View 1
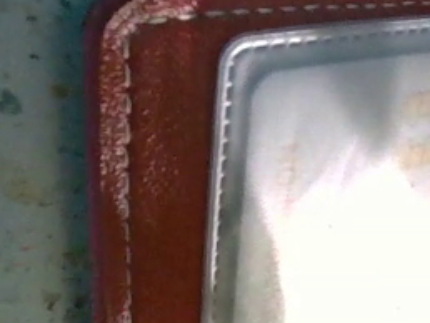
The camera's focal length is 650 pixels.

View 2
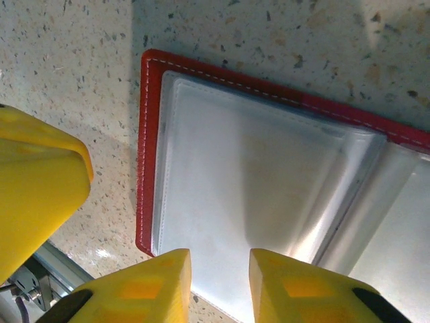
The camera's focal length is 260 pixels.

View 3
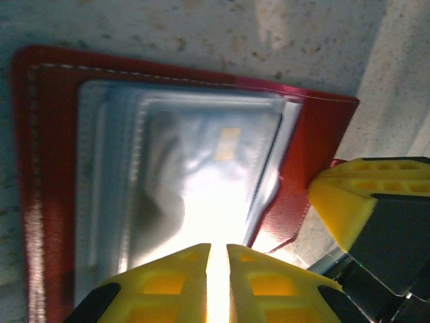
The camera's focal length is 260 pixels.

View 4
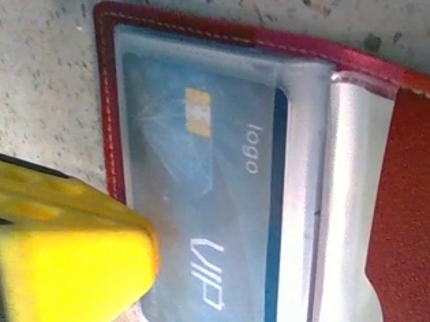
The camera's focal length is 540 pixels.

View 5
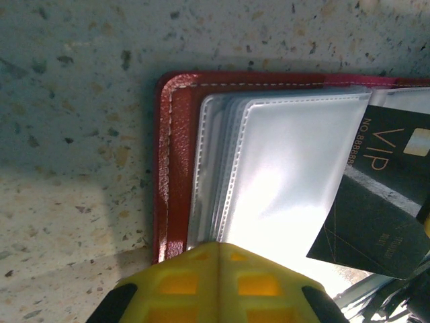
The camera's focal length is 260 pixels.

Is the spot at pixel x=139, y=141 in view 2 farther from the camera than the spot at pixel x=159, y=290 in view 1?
Yes.
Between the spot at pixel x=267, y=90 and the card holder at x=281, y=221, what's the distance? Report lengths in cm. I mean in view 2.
4.1 cm.
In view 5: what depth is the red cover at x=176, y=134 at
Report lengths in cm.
6.7 cm.
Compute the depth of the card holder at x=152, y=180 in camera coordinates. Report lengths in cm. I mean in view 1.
7.2 cm.
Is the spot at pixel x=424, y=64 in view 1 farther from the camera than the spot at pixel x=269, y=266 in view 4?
No.
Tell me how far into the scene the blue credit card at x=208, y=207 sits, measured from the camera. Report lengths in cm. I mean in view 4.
13.4 cm.
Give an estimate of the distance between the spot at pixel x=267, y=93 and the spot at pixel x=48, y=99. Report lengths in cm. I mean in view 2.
13.2 cm.
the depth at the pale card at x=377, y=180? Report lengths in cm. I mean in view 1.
8.9 cm.
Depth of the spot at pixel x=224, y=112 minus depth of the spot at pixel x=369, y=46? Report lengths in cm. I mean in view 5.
-2.8 cm.
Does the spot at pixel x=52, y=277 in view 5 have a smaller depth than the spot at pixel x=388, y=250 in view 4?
Yes.
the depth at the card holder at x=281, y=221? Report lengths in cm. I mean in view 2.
8.3 cm.
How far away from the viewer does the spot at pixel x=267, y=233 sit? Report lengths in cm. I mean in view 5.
10.1 cm.
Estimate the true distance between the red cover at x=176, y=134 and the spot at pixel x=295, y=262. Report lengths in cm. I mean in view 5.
9.7 cm.
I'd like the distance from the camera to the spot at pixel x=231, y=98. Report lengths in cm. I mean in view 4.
11.8 cm.
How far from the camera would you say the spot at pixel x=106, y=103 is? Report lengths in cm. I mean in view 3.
6.4 cm.
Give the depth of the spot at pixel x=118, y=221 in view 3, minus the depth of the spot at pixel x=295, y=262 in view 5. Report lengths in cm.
-4.8 cm.
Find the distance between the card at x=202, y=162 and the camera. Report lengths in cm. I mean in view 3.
9.3 cm.
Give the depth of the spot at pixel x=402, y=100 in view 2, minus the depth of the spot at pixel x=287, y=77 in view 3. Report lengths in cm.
-4.0 cm.
